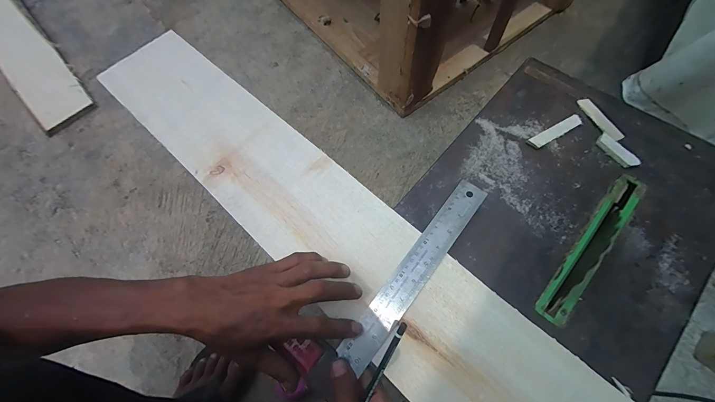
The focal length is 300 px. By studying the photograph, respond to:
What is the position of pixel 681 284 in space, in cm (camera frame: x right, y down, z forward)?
(37.2, 9.5, 34.5)

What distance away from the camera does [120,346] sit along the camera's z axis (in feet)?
1.863

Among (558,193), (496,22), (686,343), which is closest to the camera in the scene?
(558,193)

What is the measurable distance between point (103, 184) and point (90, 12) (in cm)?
64.6

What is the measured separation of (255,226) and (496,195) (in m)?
0.325

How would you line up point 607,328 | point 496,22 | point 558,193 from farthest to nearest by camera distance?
point 496,22 → point 558,193 → point 607,328

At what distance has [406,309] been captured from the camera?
1.125 ft

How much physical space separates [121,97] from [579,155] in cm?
68.8

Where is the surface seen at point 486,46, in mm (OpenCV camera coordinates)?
(332, -400, 775)

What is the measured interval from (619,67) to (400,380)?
92.2 cm

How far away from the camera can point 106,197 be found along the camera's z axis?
2.269 ft

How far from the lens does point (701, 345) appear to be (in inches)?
20.57

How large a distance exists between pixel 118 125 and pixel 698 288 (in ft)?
3.631

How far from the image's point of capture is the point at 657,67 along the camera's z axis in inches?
22.75

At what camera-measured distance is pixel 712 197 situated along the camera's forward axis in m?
0.379

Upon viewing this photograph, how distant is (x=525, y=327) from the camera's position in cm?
32.7

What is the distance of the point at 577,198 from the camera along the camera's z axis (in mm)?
397

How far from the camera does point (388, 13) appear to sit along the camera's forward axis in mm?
549

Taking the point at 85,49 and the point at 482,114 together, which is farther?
the point at 85,49

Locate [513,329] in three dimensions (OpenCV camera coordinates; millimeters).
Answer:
(169, 140, 327)

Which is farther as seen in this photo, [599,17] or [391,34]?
[599,17]

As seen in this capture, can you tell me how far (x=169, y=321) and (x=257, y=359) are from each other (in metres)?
0.093

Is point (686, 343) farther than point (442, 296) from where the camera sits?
Yes
